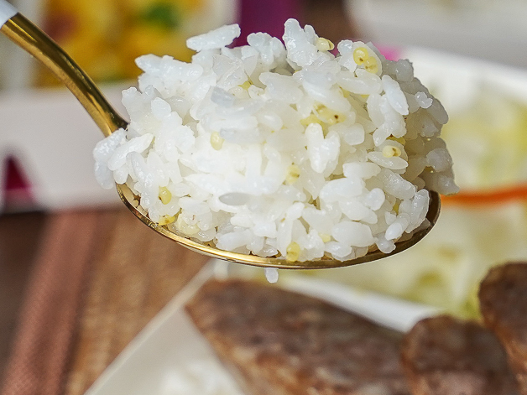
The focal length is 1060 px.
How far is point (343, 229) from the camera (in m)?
0.190
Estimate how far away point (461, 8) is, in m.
0.365
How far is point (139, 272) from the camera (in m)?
0.276
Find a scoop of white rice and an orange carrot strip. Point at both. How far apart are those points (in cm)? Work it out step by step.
Scoop of white rice: pixel (280, 145), depth ~ 18.9 cm
Orange carrot strip: pixel (523, 195), depth ~ 26.6 cm
Difference across the image ~ 6.1 cm
Depth difference = 26.6 - 18.9 = 7.7 cm
Straight-line distance = sqrt(difference across the image**2 + depth difference**2) = sqrt(6.1**2 + 7.7**2) = 9.8 cm
